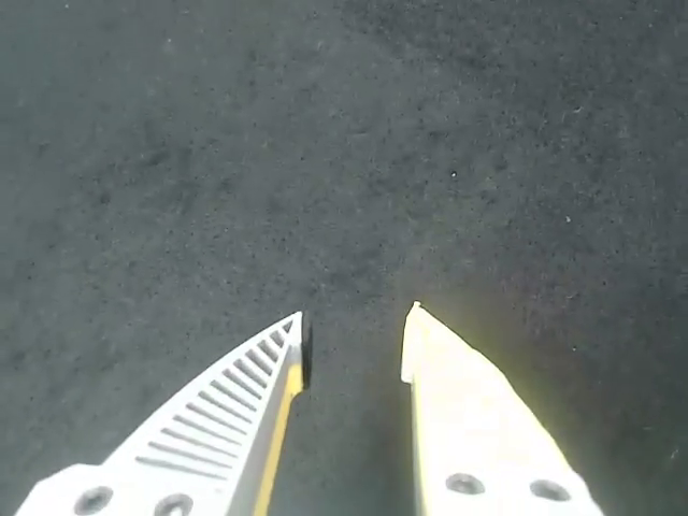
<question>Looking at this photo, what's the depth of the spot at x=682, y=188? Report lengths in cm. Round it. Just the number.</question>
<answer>18</answer>
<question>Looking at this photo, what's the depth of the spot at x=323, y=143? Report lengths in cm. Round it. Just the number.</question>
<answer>19</answer>
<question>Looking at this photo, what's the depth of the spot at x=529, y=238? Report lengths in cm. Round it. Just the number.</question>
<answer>18</answer>
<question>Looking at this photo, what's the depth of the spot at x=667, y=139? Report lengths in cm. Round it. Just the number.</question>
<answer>19</answer>
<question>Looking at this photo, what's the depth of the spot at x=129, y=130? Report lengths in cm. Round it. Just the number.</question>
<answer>19</answer>
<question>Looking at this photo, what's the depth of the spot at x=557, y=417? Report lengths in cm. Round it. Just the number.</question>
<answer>17</answer>
